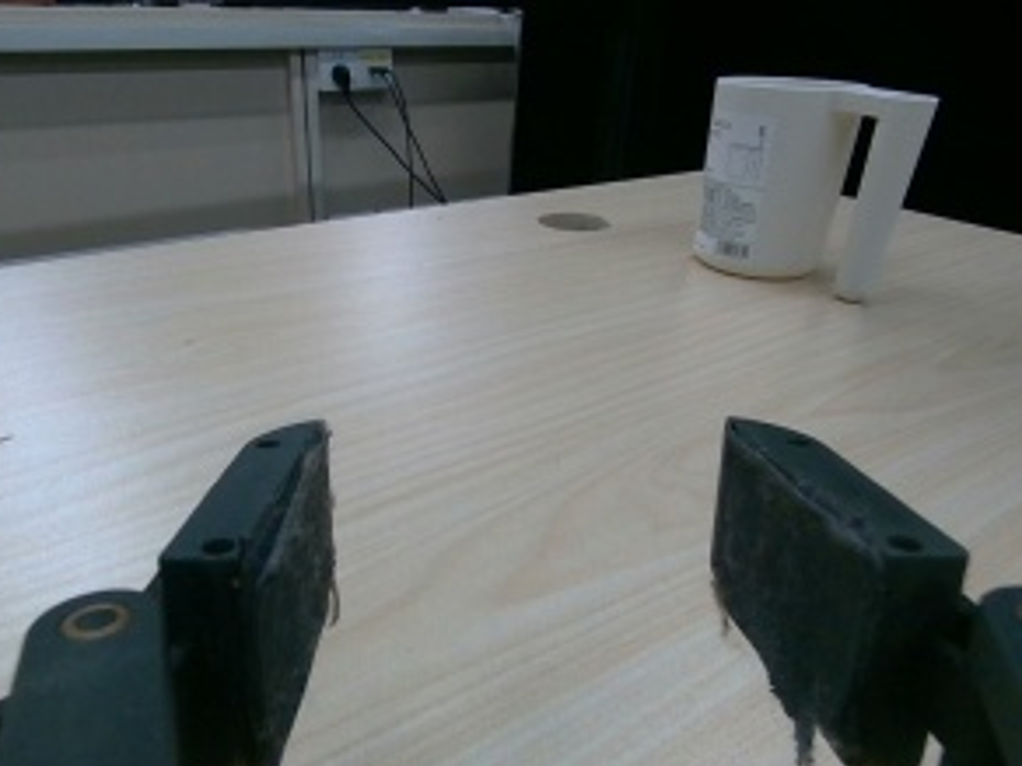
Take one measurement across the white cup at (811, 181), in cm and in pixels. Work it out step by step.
True size ~ 9.5 cm
Edge pixels: (796, 273), (828, 83)
Size in pixels = sqrt((828 - 796)**2 + (273 - 83)**2) = 193 px
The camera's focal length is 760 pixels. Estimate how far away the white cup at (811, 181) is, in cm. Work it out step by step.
Depth = focal length * true size / size in pixels = 760 * 9.5 / 193 = 37.4 cm
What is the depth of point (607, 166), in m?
1.454
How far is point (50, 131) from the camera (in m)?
1.325
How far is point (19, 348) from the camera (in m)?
0.309
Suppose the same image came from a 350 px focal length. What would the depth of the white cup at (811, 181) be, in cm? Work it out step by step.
Depth = focal length * true size / size in pixels = 350 * 9.5 / 193 = 17.2 cm
